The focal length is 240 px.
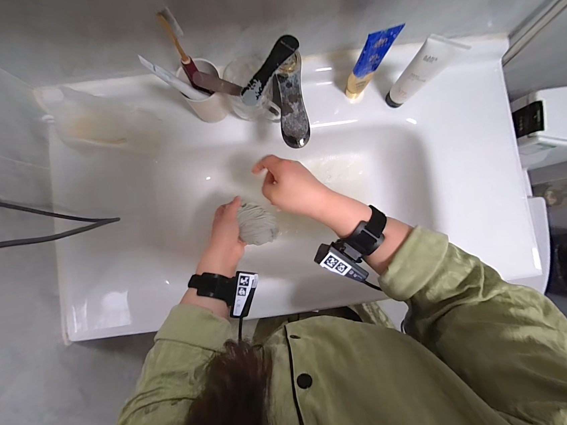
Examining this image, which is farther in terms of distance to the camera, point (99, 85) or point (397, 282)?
point (99, 85)

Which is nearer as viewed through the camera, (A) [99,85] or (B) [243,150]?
(A) [99,85]

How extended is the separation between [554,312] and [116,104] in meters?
0.65

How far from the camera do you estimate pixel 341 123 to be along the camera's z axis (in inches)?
23.44

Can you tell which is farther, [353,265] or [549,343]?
[353,265]

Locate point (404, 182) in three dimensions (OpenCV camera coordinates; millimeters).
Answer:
(270, -66, 540)

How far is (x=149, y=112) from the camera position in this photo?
1.474 ft

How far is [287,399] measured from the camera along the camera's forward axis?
0.794 ft

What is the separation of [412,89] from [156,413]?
1.971 ft

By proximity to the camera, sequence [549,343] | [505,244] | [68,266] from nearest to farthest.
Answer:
[549,343] < [68,266] < [505,244]

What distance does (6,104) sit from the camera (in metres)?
0.39

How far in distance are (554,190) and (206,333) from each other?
5.689 feet

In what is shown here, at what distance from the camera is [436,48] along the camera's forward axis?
343 mm

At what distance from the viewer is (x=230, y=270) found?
1.324 ft

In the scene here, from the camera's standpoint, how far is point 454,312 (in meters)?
0.27

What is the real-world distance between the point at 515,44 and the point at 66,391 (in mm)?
1061

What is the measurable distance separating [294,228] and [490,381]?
431 mm

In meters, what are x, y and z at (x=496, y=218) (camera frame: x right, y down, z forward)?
(0.480, 0.012, 0.545)

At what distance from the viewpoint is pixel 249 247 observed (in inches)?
21.85

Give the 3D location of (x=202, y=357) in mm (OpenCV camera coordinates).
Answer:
(-110, 195, 326)

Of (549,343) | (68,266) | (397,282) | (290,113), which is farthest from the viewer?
(68,266)

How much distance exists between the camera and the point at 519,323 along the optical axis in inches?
9.06

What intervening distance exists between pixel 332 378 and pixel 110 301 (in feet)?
1.57
